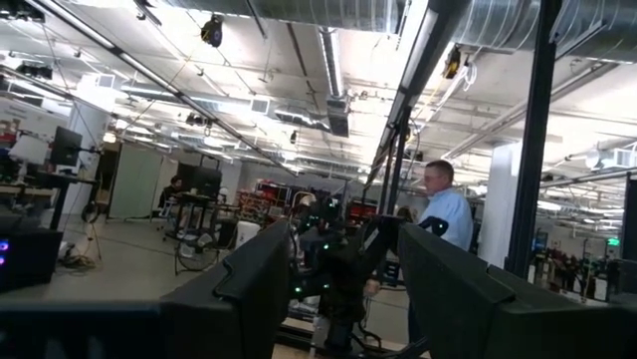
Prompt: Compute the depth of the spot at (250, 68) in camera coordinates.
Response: around 415.8 centimetres

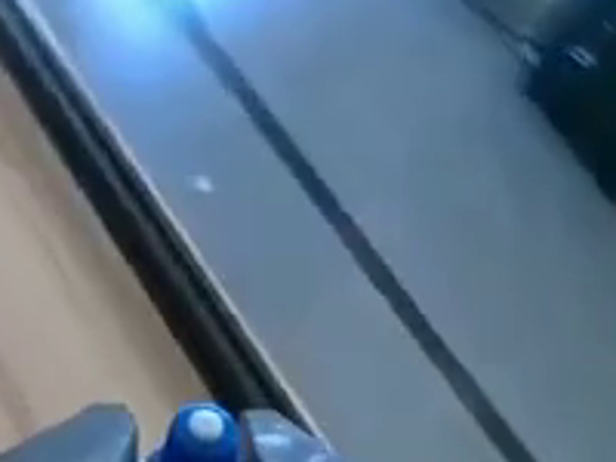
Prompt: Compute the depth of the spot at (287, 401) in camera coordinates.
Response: around 43.3 centimetres

